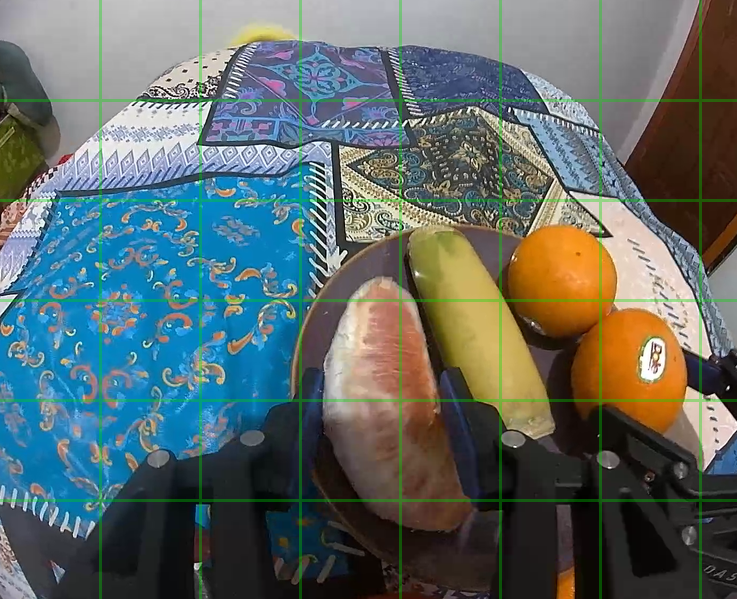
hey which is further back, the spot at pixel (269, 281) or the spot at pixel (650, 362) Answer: spot at pixel (269, 281)
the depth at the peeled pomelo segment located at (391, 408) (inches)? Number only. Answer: 4.0
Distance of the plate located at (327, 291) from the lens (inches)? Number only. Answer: 6.1
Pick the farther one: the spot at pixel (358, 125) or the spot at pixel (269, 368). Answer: spot at pixel (358, 125)
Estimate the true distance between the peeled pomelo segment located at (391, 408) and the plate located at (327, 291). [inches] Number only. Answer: 2.8
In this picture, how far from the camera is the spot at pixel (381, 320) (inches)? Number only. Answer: 4.7
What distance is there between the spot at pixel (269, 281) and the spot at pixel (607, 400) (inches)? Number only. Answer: 6.5
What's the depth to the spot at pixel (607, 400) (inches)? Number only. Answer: 4.0
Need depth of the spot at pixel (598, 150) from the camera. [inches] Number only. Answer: 13.0
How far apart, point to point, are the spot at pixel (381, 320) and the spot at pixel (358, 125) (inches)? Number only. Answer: 10.1
